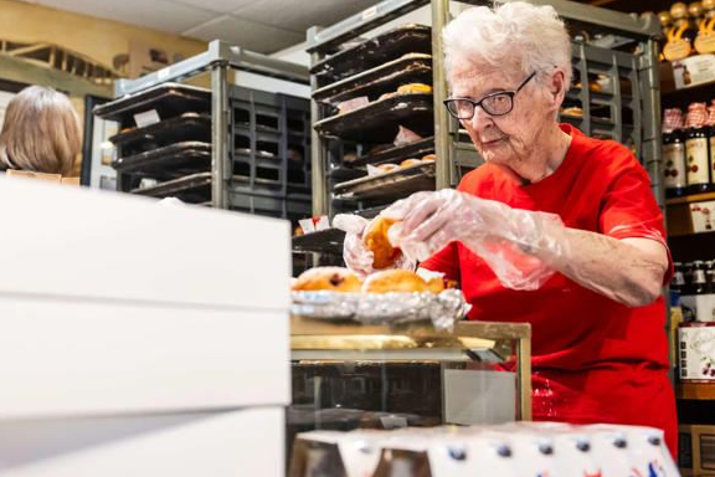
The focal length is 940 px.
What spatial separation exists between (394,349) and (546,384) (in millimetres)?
587

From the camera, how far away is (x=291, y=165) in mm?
4156

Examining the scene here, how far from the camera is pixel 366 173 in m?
3.54

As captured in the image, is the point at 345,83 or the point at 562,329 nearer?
the point at 562,329

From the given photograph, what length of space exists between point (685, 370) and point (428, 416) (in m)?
1.93

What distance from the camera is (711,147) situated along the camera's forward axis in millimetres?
3351

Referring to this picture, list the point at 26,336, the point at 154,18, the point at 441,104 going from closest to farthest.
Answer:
the point at 26,336, the point at 441,104, the point at 154,18

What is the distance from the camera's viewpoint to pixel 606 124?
10.7ft

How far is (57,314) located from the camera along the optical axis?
765 mm

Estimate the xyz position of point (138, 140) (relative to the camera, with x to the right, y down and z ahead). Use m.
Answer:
(-1.00, -0.44, 4.28)

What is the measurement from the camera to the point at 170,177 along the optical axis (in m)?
4.38

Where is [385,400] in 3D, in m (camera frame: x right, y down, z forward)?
(0.05, 0.27, 1.56)

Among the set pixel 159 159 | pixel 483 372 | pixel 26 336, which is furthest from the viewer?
pixel 159 159

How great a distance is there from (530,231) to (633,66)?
2.15 meters

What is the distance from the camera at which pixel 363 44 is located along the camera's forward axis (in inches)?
132

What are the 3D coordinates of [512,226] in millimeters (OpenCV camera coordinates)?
(244, -19, 1480)

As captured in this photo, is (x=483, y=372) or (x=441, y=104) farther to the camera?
(x=441, y=104)

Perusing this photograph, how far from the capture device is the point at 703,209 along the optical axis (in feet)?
11.0

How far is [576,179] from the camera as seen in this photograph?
1.90 meters

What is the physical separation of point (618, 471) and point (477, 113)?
97cm

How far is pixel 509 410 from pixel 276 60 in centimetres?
290

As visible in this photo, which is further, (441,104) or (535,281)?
(441,104)

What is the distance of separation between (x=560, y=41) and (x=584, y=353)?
65 cm
